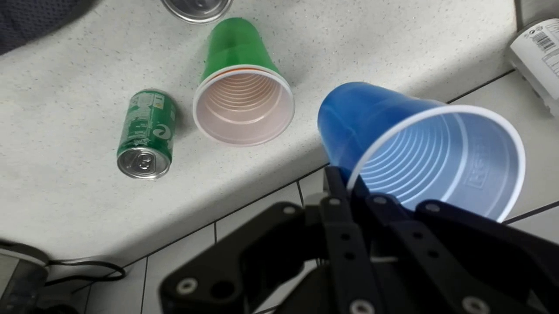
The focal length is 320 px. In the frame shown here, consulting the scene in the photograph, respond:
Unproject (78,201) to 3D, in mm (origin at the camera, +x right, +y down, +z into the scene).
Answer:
(-355, 78, 560)

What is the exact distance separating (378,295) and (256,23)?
34.3cm

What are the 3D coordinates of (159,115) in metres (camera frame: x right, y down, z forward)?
(-0.144, -0.049, 0.376)

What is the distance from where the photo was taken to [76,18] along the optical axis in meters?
0.329

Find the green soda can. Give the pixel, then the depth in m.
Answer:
[146,127], 0.355 m

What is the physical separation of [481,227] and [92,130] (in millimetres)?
476

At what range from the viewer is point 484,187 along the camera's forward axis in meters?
0.171

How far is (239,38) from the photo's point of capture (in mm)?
309

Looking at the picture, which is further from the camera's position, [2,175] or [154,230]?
[154,230]

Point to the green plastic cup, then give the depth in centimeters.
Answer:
[238, 48], 28.8 centimeters

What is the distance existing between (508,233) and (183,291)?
102 mm

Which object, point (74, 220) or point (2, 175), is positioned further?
point (74, 220)

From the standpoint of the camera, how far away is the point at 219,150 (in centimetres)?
51.4

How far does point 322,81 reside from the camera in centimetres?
43.6

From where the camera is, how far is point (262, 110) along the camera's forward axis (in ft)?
1.062

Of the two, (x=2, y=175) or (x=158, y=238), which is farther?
(x=158, y=238)

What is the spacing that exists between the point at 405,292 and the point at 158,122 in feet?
1.120

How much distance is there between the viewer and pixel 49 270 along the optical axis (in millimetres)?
695

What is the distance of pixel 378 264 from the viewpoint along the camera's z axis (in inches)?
3.75

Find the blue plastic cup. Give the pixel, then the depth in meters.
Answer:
(419,148), 0.207 meters
